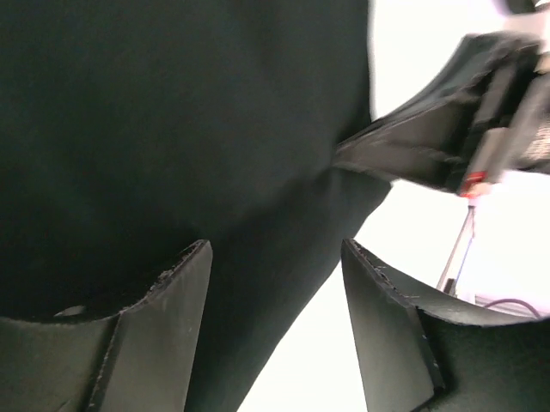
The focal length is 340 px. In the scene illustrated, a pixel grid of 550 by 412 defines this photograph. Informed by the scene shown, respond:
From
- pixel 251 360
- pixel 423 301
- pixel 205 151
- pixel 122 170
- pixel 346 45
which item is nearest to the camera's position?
pixel 423 301

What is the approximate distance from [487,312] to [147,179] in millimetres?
110

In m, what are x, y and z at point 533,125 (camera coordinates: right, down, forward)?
(0.152, -0.048, 0.198)

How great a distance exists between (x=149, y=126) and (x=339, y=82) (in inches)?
5.44

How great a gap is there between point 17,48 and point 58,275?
6.5 centimetres

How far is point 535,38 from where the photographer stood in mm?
197

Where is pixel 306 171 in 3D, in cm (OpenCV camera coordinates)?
(1.7, -2.1, 19.9)

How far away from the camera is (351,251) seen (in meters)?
0.132

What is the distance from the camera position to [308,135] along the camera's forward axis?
196 mm

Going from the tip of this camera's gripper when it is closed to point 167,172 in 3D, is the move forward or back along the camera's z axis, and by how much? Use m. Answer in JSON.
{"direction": "back", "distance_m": 0.022}

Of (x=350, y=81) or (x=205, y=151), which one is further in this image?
(x=350, y=81)

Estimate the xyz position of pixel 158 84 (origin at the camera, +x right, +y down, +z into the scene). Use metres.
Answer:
(-0.043, -0.044, 0.122)

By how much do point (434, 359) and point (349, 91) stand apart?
19.8 centimetres

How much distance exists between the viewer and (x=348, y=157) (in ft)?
0.734

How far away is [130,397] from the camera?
0.073 meters

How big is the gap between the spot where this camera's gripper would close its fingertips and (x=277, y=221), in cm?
3.3

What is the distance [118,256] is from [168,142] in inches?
1.78

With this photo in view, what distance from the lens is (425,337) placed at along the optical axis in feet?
0.216

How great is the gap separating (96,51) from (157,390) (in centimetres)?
10.1

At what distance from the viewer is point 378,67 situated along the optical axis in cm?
30.6

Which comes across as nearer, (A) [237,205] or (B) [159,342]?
(B) [159,342]

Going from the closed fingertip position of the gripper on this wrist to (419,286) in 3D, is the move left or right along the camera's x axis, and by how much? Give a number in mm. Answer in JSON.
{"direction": "right", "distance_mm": 41}

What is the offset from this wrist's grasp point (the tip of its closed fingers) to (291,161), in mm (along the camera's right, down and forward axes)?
(10, -42, 37)

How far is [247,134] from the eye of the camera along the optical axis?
15.8cm

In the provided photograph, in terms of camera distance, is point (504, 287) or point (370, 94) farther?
point (504, 287)

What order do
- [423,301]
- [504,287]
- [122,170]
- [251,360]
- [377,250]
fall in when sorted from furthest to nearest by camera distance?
[504,287] > [377,250] > [251,360] > [122,170] > [423,301]

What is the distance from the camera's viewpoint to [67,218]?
0.103 metres
